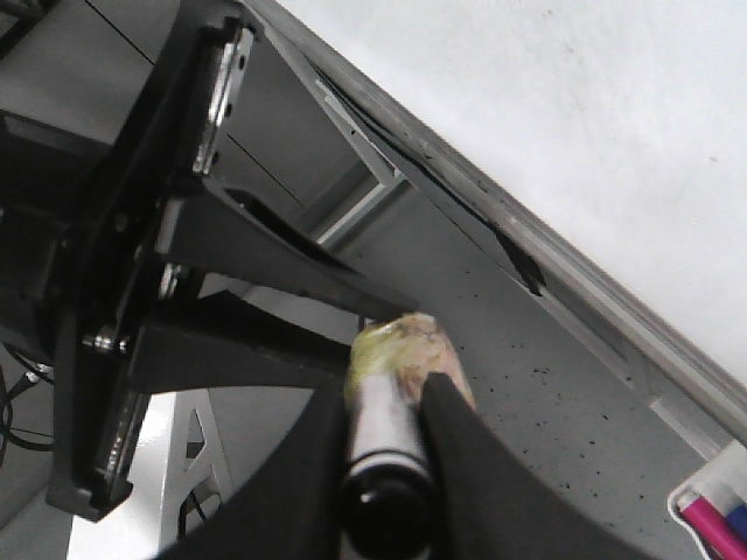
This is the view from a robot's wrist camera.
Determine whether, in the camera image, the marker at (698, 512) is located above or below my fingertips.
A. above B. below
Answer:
B
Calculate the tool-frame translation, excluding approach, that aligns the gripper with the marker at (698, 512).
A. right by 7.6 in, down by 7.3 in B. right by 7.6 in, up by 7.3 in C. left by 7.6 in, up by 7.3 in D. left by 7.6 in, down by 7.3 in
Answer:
A
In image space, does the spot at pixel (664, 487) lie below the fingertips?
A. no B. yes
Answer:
B
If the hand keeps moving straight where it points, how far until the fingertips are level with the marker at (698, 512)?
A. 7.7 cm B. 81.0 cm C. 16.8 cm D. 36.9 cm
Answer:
C
